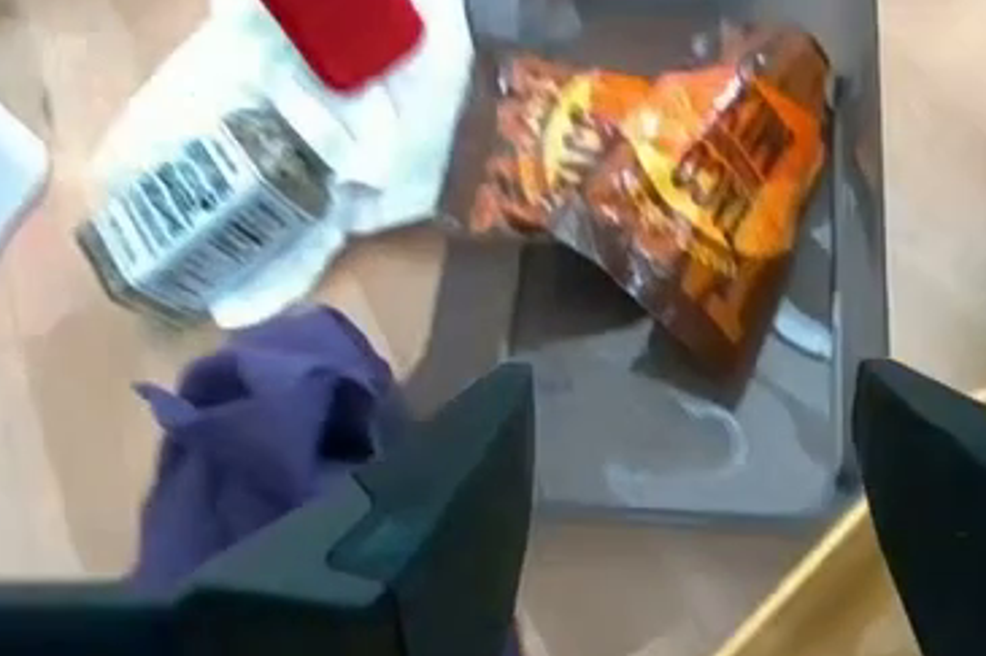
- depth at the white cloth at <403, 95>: 0.356m
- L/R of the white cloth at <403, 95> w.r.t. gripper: Left
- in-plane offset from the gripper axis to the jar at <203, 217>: 0.165m to the left / 0.047m down
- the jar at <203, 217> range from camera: 0.334m
